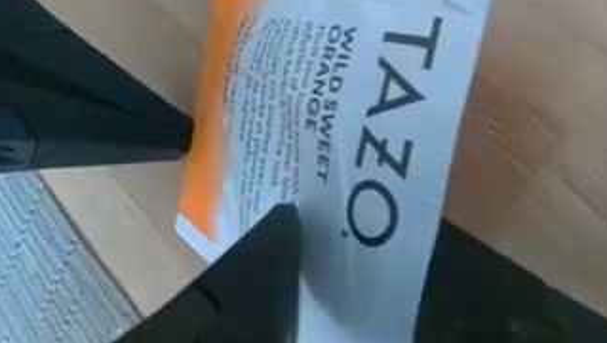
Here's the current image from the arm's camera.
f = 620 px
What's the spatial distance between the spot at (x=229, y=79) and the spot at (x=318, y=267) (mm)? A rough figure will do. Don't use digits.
Forty-one millimetres
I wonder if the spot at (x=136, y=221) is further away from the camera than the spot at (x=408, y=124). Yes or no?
Yes
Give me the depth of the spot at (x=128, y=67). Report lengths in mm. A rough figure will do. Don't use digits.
One hundred sixty-seven millimetres
